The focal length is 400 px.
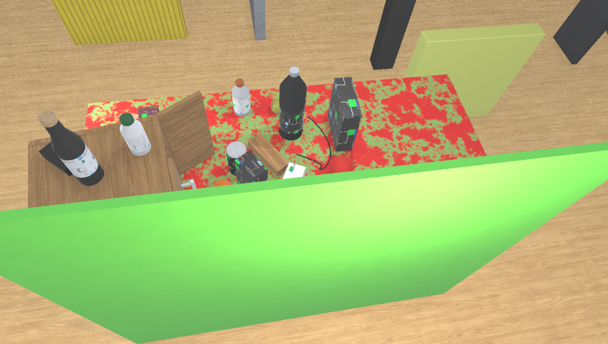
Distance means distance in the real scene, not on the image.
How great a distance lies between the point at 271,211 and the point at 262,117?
736mm

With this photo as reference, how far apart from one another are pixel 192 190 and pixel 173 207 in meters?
0.05

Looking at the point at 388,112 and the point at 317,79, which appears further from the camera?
the point at 317,79

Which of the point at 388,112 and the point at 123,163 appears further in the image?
the point at 388,112

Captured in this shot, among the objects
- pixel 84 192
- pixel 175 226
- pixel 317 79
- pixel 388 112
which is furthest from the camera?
pixel 317 79

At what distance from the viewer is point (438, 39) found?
77.83 inches

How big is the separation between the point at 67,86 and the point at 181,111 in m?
1.82

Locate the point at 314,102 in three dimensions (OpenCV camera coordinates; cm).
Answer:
(4.1, -27.4, 157.3)

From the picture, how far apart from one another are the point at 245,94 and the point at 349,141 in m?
0.40

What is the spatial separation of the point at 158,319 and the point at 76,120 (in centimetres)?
149.2

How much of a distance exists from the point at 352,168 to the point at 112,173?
735 mm

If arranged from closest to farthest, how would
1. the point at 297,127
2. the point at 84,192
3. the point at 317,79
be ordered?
the point at 84,192 → the point at 297,127 → the point at 317,79

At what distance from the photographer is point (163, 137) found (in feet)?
3.81

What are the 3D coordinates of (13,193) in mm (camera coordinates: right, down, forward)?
(-1537, 116, 2122)

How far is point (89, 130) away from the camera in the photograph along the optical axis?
3.463 feet

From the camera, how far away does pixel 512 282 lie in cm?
205.4

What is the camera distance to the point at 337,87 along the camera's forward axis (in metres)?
1.35

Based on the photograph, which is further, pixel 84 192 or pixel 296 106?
pixel 296 106

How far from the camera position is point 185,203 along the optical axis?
75.0 centimetres

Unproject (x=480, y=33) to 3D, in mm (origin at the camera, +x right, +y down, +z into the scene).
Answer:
(886, -698, 2020)

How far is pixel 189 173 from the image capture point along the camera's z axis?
54.04 inches

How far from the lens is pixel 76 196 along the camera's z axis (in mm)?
959

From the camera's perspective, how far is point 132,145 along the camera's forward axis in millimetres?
986
